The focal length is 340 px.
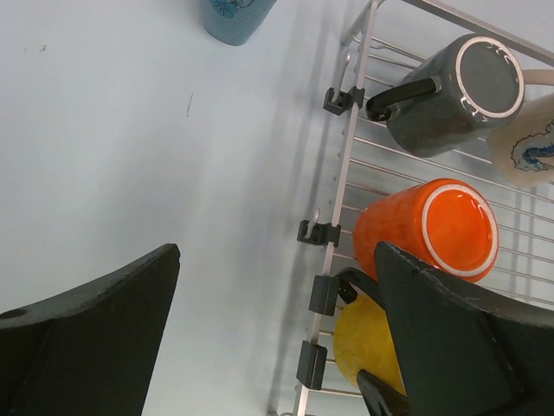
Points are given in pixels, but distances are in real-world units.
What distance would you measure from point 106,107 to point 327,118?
0.741ft

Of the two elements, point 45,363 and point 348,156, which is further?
point 348,156

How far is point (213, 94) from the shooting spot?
34.6 cm

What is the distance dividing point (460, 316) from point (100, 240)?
0.984 feet

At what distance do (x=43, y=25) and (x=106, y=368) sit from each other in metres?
0.36

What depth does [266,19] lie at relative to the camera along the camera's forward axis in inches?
14.76

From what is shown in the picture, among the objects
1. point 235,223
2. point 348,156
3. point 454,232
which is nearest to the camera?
point 454,232

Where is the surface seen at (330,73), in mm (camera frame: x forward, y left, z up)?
(387, -58, 158)

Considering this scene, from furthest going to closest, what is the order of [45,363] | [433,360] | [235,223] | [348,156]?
[235,223]
[348,156]
[433,360]
[45,363]

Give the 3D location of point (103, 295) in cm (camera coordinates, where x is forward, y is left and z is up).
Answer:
(8.9, 4.7, -2.2)

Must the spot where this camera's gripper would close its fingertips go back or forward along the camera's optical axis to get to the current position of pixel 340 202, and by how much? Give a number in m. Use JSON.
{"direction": "forward", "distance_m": 0.146}

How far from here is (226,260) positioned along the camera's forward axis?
1.072 feet

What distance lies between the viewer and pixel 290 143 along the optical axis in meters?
0.36

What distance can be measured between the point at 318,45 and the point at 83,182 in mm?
290

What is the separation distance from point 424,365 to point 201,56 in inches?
13.61

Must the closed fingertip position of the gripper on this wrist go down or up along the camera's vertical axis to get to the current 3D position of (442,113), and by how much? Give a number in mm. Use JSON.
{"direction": "up", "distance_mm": 100}

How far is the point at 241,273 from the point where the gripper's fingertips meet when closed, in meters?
0.19

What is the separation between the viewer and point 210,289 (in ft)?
1.05

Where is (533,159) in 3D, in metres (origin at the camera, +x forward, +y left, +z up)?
(0.338, -0.256, 0.052)

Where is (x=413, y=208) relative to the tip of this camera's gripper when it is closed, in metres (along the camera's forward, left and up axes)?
(0.100, -0.100, 0.019)

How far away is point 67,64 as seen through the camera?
0.31 meters

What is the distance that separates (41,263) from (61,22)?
0.23 metres

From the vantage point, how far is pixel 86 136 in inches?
12.17

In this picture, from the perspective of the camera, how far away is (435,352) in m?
0.09

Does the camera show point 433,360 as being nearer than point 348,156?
Yes

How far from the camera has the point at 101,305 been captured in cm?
8.5

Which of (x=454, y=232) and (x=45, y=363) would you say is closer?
(x=45, y=363)
